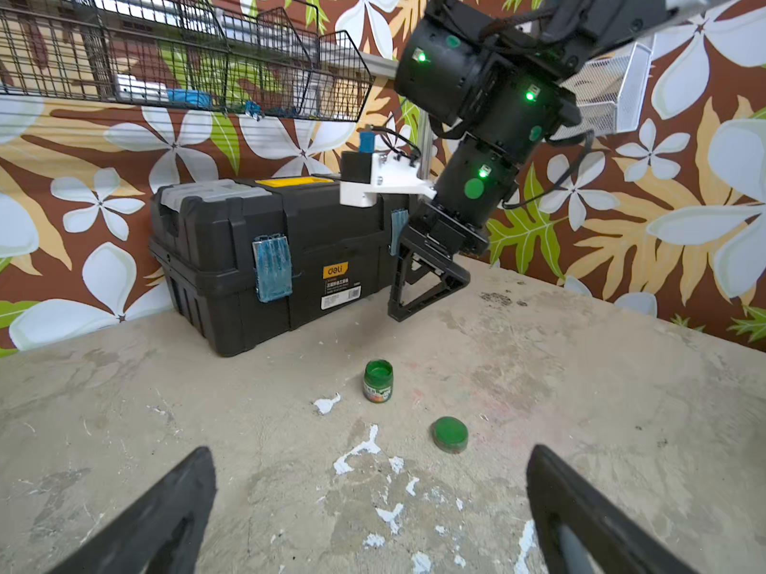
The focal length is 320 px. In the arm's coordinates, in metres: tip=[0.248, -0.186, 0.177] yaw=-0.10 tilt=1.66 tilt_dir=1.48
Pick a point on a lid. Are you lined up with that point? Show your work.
Lid: pixel (449, 434)
Where the gripper would land if lowered vertically: below the image
Gap right in the image ≈ 0.077 m
Gap up in the image ≈ 0.171 m
Image right, in the arm's axes = (cos(yaw), sin(yaw)) = (cos(-0.10), sin(-0.10)) = (0.995, -0.100)
Image up, in the arm's axes = (-sin(yaw), cos(yaw)) = (0.100, 0.995)
Move = gap right × image right + gap up × image up = 0.077 × (0.995, -0.100) + 0.171 × (0.100, 0.995) = (0.094, 0.162) m
Target = tip + move = (0.248, -0.186) + (0.094, 0.162) = (0.342, -0.024) m
Distance to move = √(0.094² + 0.162²) = 0.187 m
Lined up (within 0.02 m)? 0.187 ≥ 0.02, so no
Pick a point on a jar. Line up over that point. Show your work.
Jar: pixel (379, 382)
Where the gripper would land if lowered vertically: below the image
Gap right in the image ≈ 0.009 m
Gap up in the image ≈ 0.216 m
Image right, in the arm's axes = (cos(yaw), sin(yaw)) = (cos(-0.10), sin(-0.10)) = (0.995, -0.100)
Image up, in the arm's axes = (-sin(yaw), cos(yaw)) = (0.100, 0.995)
Move = gap right × image right + gap up × image up = 0.009 × (0.995, -0.100) + 0.216 × (0.100, 0.995) = (0.031, 0.214) m
Target = tip + move = (0.248, -0.186) + (0.031, 0.214) = (0.279, 0.028) m
Distance to move = √(0.031² + 0.214²) = 0.216 m
Lined up to begin with (within 0.02 m)? 0.216 ≥ 0.02, so no
